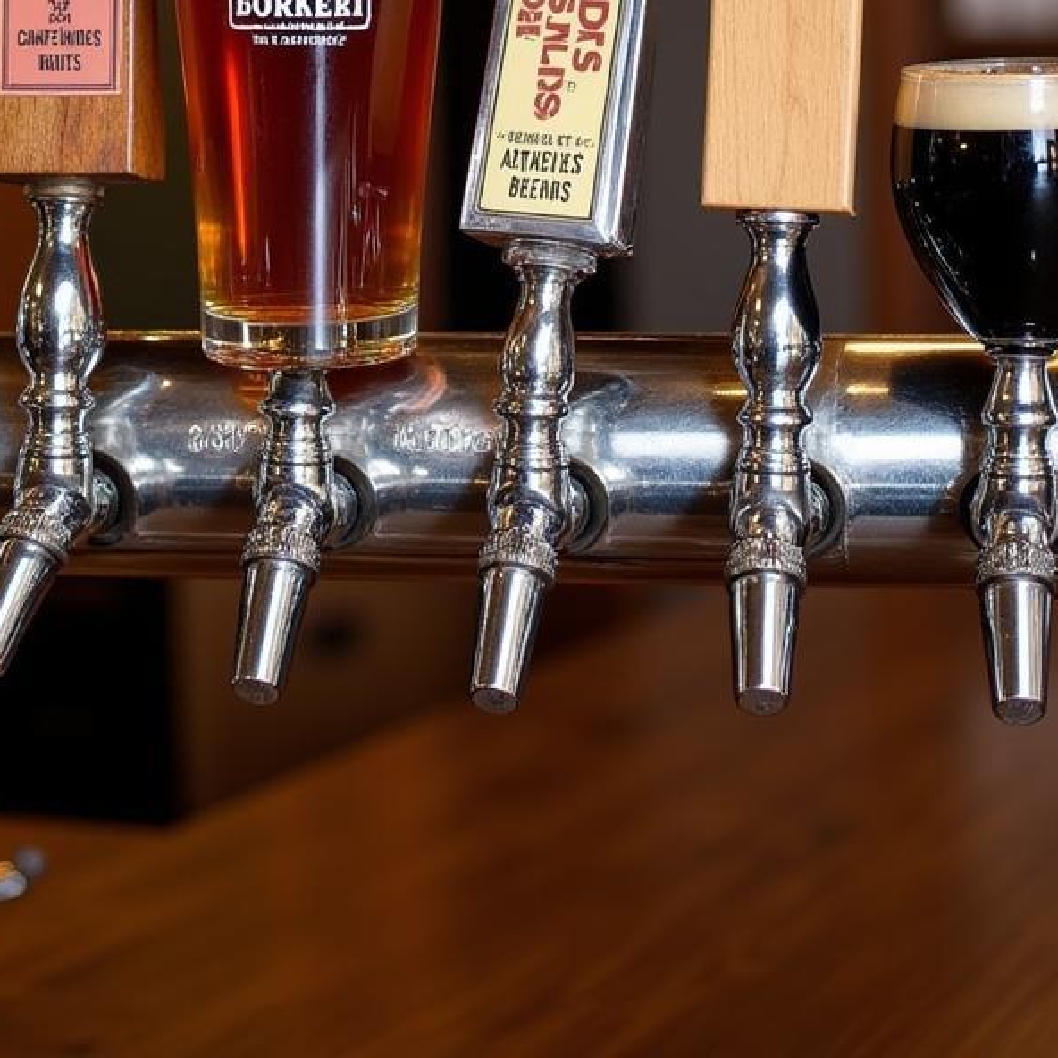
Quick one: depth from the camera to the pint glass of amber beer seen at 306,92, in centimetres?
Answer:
117.9
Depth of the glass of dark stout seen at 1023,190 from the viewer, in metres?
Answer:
1.153
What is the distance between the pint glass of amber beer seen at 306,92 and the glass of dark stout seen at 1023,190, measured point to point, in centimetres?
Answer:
20.6
